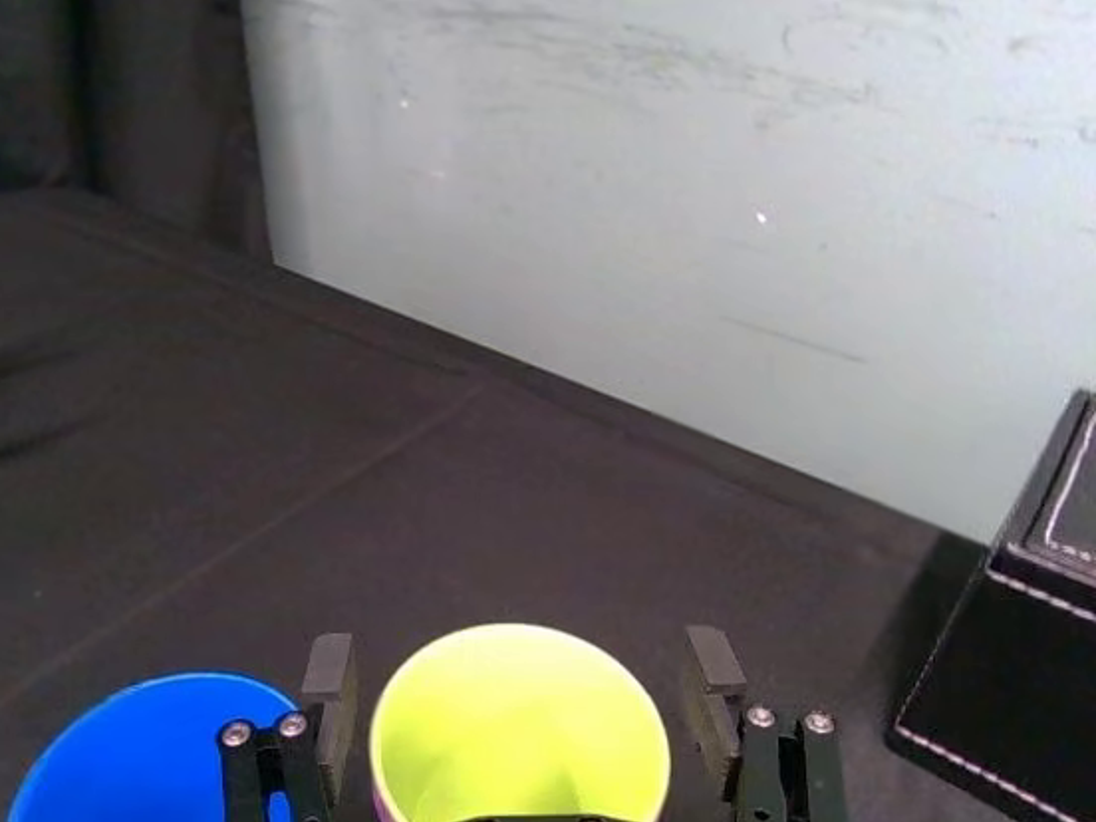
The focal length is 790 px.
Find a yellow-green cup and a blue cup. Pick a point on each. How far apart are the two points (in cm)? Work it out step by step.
Yellow-green cup: at (519, 729), depth ≈ 20.2 cm
Blue cup: at (130, 801), depth ≈ 19.3 cm
Gap in the image plane ≈ 9.9 cm
Depth gap = 20.2 - 19.3 = 0.9 cm
Straight-line distance = sqrt(gap in the image plane^2 + depth gap^2) = sqrt(9.9^2 + 0.9^2) = 9.9 cm
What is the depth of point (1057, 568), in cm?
21.1
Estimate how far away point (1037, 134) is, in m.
0.48
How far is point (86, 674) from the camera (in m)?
0.29
